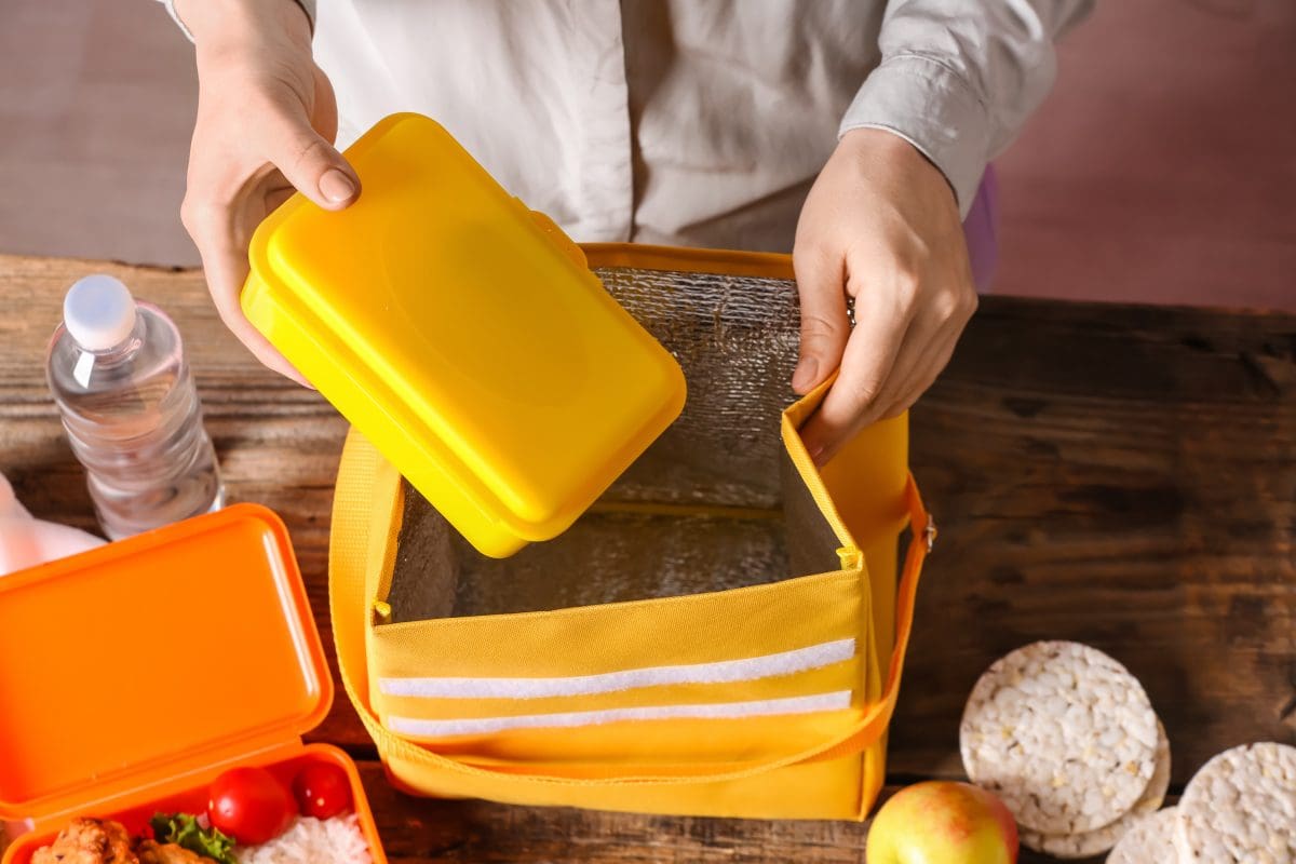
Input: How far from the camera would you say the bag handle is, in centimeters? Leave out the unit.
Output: 88.2
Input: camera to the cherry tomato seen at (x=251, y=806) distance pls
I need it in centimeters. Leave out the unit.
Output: 89.5
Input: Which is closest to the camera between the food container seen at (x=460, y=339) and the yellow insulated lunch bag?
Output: food container
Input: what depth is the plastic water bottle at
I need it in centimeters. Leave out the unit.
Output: 95.6
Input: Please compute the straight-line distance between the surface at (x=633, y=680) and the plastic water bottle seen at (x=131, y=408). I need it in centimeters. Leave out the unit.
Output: 29.0
